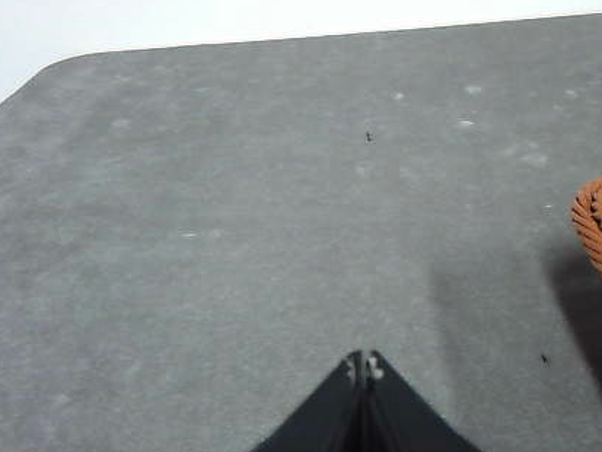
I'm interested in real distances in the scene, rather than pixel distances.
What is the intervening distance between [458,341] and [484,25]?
510 millimetres

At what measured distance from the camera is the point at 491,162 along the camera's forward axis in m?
0.45

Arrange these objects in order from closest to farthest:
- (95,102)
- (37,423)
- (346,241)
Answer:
(37,423) < (346,241) < (95,102)

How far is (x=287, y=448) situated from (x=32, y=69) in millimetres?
774

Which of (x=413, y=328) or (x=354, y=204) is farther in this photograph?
(x=354, y=204)

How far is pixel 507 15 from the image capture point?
2.350ft

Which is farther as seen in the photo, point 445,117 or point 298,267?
point 445,117

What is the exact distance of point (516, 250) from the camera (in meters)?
0.36

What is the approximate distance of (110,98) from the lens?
25.31 inches

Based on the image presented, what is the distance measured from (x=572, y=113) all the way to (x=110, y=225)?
0.35 metres

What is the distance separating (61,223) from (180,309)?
13.7cm

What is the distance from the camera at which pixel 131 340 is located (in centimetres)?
33.3

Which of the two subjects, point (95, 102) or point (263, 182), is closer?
point (263, 182)

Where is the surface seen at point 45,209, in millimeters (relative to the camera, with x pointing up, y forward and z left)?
(11, 463, 169)

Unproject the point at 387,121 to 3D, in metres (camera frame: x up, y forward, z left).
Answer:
(0.083, 0.523, -0.068)

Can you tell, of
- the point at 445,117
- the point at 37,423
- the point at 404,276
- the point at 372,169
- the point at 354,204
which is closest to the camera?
the point at 37,423

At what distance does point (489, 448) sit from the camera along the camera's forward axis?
0.818ft

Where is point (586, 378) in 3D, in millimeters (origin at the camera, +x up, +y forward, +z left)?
(-65, 272, -122)

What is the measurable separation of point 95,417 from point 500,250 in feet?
0.72

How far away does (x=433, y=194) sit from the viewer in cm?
41.8

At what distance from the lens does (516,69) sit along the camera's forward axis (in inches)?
23.27

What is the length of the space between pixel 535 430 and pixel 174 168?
32.8 cm

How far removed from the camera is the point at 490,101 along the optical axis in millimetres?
535
